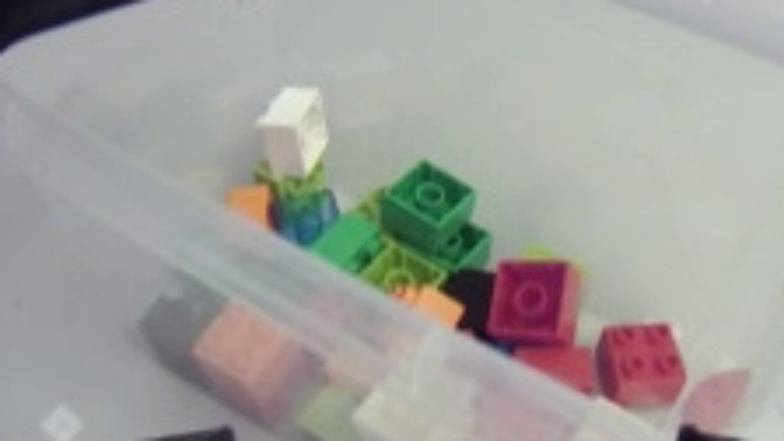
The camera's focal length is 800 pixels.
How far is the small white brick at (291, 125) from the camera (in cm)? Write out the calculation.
Physical size: about 4.4 cm
Endpoints: (284, 89), (303, 178)
Apparent size = sqrt((303 - 284)^2 + (178 - 89)^2) = 91 px
Depth = focal length * physical size / apparent size = 800 * 4.4 / 91 = 38.7 cm
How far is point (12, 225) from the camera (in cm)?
40.7
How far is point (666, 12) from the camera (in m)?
0.268
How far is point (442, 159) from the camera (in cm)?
36.4
